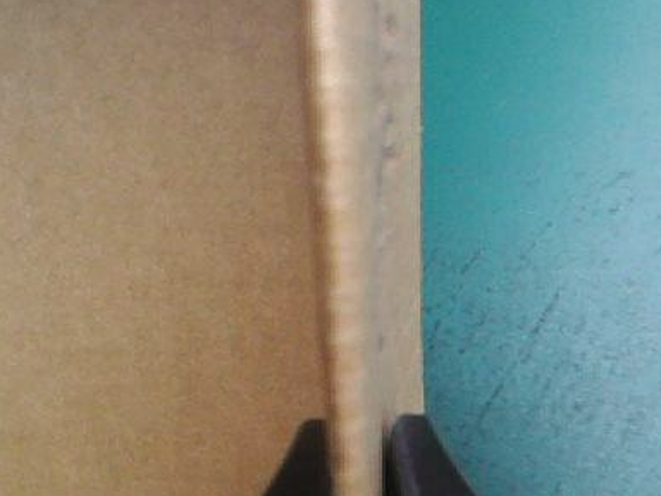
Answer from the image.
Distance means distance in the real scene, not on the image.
the spot at (630,130) to the spot at (496,30) straight line: 10.1 centimeters
the spot at (295,474) to the spot at (517,464) straight line: 32.3 centimeters
the spot at (463,99) to the spot at (436,343) straight line: 14.5 centimeters
depth of the spot at (630,130): 45.1 centimeters
the spot at (436,343) range from camera: 43.4 centimeters
depth of the spot at (610,188): 44.1 centimeters
farther item, the spot at (517,464) vs the spot at (295,474): The spot at (517,464)
the spot at (496,30) camera range: 49.6 centimeters
